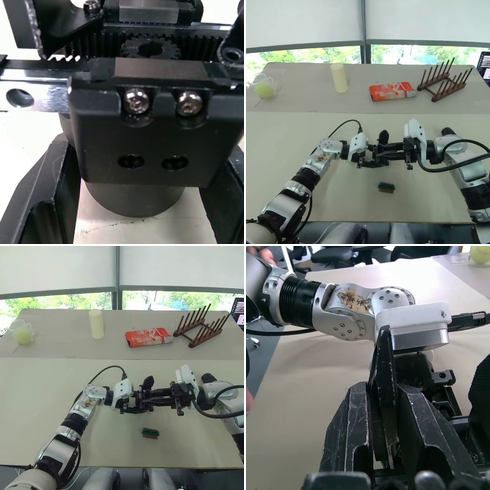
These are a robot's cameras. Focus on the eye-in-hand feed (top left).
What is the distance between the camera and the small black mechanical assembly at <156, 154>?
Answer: 0.054 m
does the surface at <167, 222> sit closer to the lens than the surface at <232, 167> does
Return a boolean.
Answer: false
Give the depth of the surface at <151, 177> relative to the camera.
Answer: 0.059 m
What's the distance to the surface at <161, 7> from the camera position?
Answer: 0.069 m
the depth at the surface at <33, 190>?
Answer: 0.059 m
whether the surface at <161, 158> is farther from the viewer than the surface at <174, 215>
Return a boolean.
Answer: false
